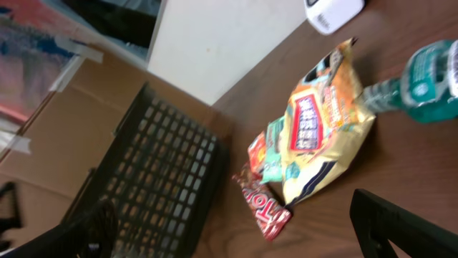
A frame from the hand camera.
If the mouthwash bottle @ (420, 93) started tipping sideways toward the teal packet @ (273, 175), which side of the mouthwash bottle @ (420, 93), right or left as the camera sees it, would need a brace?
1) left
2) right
1
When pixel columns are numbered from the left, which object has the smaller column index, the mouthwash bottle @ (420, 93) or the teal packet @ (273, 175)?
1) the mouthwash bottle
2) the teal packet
2
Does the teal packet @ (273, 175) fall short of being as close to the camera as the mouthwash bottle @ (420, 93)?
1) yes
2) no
1
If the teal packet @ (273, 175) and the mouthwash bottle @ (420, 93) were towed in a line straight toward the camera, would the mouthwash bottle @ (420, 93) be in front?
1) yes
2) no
1
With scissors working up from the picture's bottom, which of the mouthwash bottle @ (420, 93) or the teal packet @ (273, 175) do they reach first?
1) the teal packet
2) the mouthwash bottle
1
